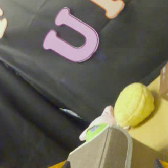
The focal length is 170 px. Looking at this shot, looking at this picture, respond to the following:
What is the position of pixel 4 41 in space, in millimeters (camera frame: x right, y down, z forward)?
(-568, -345, 1057)

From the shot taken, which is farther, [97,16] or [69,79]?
[69,79]

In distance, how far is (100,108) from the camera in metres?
1.116

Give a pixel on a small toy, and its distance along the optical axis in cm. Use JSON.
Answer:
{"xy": [99, 123], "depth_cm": 63.9}

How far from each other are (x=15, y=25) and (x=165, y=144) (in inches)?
42.22

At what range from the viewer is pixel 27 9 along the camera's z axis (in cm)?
87.4

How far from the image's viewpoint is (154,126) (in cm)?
46.2

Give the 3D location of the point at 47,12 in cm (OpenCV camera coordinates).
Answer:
(-22.0, -46.1, 85.0)

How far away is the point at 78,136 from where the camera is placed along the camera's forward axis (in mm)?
1041

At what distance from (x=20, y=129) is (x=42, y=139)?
0.457ft

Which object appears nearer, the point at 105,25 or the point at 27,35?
the point at 105,25

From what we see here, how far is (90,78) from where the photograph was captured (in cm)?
101.3

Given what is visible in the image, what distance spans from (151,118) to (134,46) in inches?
18.49

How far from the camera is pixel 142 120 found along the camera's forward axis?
1.749 ft

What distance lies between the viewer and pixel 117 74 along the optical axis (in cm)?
93.8

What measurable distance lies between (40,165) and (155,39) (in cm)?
94.6

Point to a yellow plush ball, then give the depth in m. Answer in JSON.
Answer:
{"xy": [134, 104], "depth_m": 0.518}

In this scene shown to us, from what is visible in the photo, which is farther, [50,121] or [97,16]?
[50,121]

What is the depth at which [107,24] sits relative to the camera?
0.794 meters
